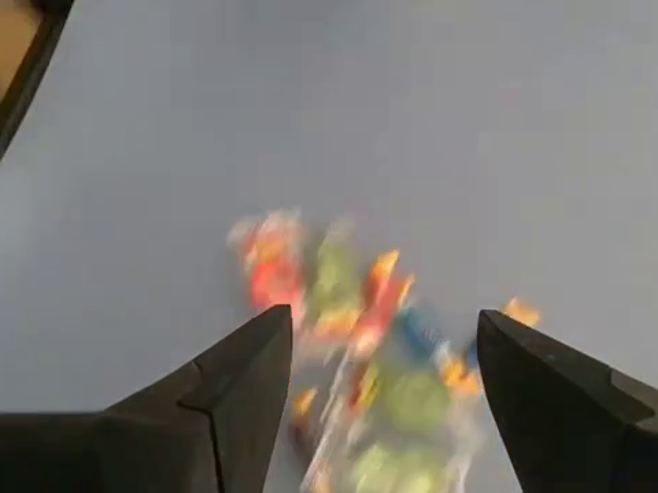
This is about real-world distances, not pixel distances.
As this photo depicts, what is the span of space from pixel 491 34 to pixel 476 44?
14mm

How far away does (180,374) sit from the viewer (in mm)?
70

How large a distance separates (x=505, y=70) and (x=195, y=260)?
228 mm

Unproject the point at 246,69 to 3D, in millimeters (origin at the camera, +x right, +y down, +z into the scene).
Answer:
(-51, -110, 276)

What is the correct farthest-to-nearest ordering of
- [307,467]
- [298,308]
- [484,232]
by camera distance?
1. [484,232]
2. [298,308]
3. [307,467]

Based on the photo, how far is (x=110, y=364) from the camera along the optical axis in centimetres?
22.2

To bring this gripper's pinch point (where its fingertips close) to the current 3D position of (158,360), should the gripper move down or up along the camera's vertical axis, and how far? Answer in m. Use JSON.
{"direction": "down", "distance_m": 0.038}

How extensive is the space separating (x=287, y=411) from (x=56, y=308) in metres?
0.128

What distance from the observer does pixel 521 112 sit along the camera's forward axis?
0.276m

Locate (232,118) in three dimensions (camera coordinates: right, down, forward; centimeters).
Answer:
(-5.7, -7.6, 26.6)

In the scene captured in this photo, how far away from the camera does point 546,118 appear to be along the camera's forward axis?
275mm

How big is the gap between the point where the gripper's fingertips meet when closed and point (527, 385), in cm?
3.6

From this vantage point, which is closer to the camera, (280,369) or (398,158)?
(280,369)

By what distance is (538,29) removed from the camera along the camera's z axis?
29.6 cm

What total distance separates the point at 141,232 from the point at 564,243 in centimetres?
23.8

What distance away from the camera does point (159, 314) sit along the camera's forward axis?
230 mm

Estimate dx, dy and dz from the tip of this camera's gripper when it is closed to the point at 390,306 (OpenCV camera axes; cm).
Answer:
(1.7, 1.2, 12.4)

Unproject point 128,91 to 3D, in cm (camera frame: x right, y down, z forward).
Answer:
(-11.9, -9.3, 26.8)

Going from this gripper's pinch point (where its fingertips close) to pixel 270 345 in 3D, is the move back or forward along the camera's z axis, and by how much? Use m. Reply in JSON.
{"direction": "back", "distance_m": 0.025}

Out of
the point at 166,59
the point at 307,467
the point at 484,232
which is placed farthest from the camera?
the point at 166,59

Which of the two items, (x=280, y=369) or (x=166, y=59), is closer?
(x=280, y=369)

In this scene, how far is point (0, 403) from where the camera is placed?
0.215 m

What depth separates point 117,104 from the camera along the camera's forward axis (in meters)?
0.265

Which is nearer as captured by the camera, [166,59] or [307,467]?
[307,467]

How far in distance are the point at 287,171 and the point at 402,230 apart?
2.92 inches

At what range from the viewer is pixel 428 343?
0.230 m

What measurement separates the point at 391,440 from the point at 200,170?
17.7cm
